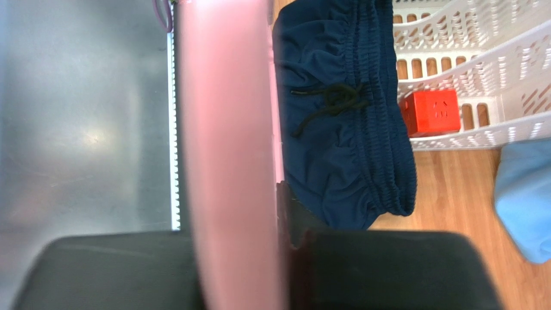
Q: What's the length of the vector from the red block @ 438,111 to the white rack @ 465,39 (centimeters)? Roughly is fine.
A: It comes to 14 centimeters.
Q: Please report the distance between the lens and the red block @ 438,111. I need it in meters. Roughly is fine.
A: Somewhere near 0.38 meters.
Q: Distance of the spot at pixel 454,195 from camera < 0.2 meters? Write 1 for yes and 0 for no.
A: 0
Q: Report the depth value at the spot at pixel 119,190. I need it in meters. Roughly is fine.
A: 0.46 meters from the camera.
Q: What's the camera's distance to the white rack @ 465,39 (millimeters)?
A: 421 millimeters or so.
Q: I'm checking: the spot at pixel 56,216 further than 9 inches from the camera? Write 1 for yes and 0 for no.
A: 1
